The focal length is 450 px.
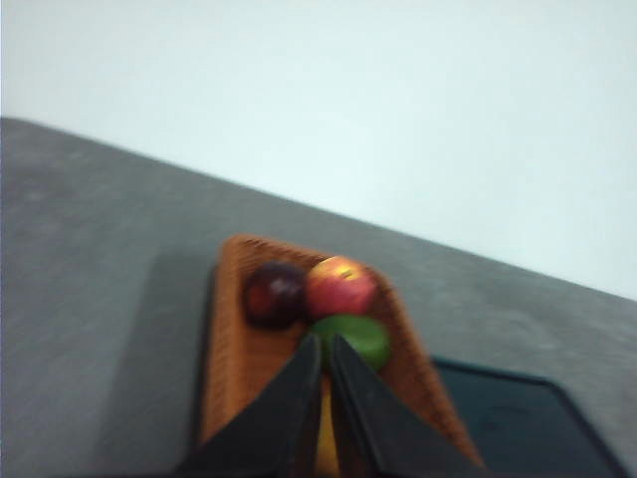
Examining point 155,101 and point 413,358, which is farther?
point 155,101

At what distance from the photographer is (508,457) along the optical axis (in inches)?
16.87

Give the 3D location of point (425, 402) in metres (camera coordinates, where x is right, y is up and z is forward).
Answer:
(0.081, -0.134, 0.370)

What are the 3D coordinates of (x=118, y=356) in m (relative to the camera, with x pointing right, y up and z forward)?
(-0.163, -0.092, 0.358)

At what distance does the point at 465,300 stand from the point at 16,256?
0.586 metres

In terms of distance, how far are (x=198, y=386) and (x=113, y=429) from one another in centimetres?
7.1

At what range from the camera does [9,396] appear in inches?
11.61

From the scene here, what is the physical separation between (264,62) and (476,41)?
1.075ft

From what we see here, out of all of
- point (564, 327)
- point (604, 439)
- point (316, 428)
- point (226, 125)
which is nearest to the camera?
point (316, 428)

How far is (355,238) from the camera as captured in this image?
0.753 meters

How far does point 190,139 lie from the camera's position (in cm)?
70.4

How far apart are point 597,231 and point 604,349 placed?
283 mm

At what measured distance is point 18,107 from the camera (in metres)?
0.641

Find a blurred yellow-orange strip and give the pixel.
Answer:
(324,443)

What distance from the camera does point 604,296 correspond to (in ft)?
3.318

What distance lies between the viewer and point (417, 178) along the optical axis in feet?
2.647

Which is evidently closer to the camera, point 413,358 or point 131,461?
point 131,461

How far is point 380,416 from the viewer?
81 mm
